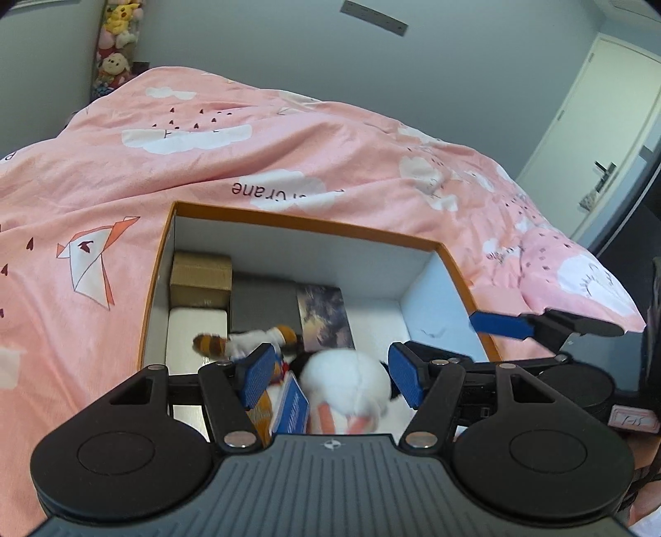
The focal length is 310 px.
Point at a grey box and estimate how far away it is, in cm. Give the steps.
Position in the image: (264, 301)
Opposite edges: (230, 306), (298, 307)
Size in pixels = sqrt((298 - 230)^2 + (307 - 306)^2) = 68 px
Actual size: about 6.9 cm
Distance = focal length * actual size / size in pixels = 310 * 6.9 / 68 = 31.5 cm
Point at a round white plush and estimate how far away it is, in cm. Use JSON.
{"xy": [347, 384], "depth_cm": 23.7}
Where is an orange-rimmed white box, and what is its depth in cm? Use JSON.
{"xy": [305, 225], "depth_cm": 28.9}
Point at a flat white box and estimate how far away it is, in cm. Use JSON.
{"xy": [196, 330], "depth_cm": 25.8}
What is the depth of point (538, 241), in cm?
56.8
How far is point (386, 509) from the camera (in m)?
0.042
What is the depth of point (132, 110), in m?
0.501
